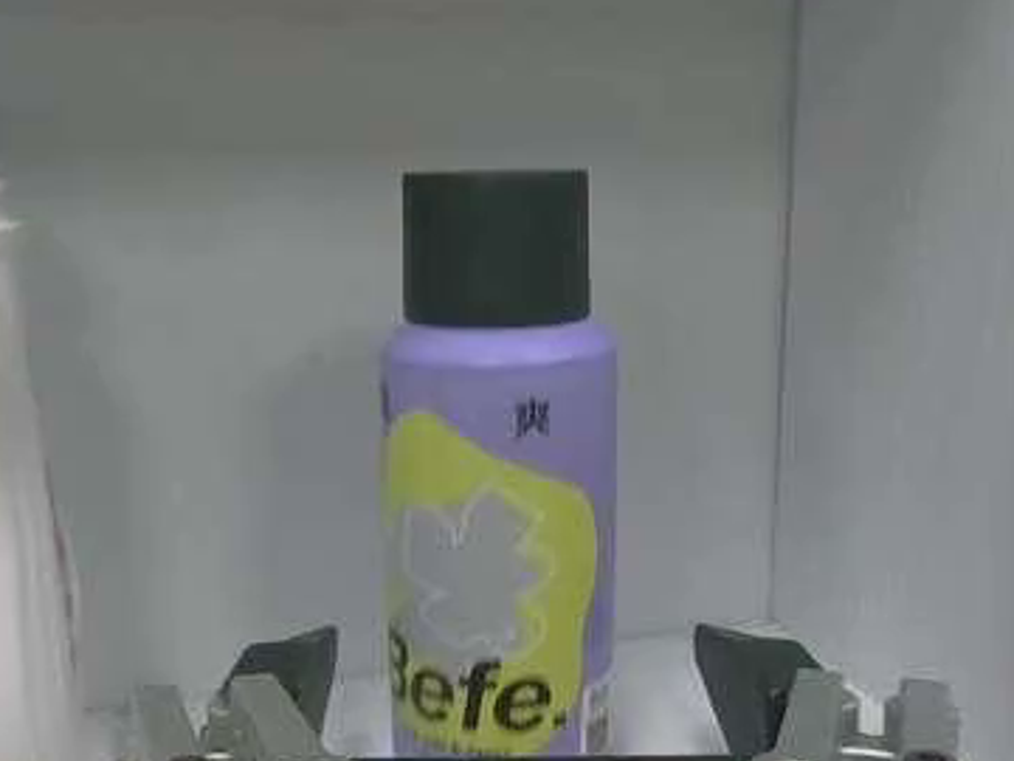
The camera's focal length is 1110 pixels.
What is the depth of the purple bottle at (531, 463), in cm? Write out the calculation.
Actual size: about 4.2 cm
Endpoints: (387, 463), (615, 463)
Apparent size = 615 - 387 = 228 px
Depth = focal length * actual size / apparent size = 1110 * 4.2 / 228 = 20.4 cm
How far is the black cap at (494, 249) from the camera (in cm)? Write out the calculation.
Actual size: about 3.3 cm
Endpoints: (404, 249), (587, 249)
Apparent size = 587 - 404 = 183 px
Depth = focal length * actual size / apparent size = 1110 * 3.3 / 183 = 20.0 cm
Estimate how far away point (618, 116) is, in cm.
26.4
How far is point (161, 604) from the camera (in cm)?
25.8
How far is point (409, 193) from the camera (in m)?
0.20
